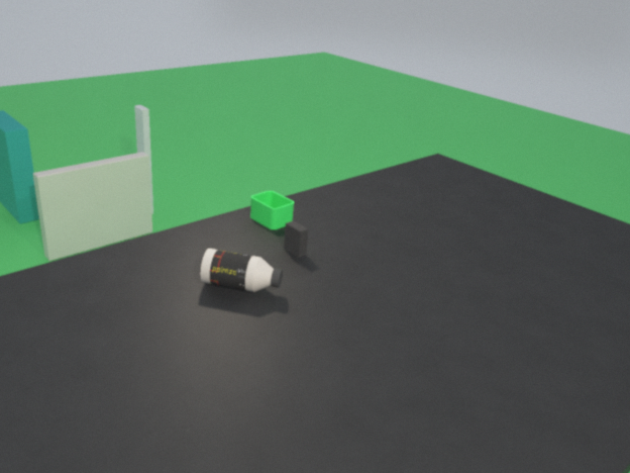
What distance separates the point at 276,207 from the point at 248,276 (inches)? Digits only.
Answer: 13
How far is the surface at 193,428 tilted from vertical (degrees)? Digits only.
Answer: 90
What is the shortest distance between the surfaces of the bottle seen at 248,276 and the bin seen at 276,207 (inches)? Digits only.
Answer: 8
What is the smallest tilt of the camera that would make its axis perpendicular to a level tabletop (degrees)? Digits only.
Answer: 63
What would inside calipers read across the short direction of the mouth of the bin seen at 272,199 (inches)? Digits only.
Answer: 2
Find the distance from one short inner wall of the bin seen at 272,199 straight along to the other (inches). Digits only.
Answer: 3
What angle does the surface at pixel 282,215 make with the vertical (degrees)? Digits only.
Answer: 0
